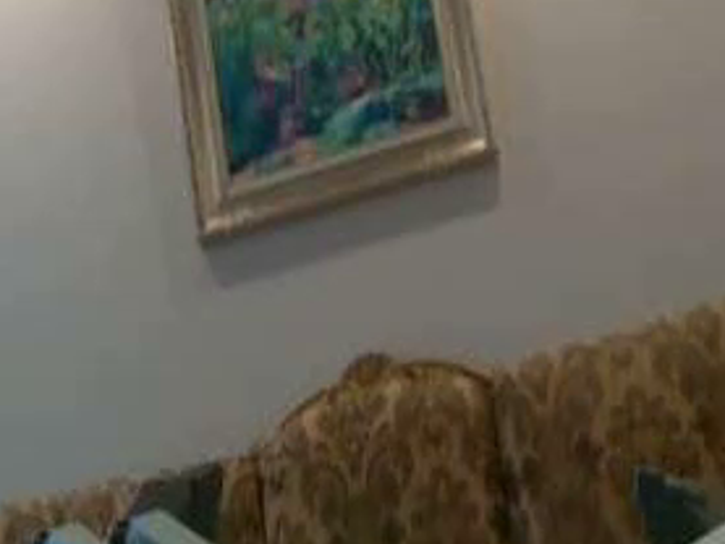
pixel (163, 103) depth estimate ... 2.27 metres
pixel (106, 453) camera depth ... 2.19 metres
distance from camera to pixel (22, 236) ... 2.28 metres
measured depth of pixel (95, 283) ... 2.24 metres
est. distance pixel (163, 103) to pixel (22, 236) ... 0.46 metres
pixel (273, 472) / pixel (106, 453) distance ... 0.54 metres
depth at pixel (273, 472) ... 1.90 metres
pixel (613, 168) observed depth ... 2.13 metres
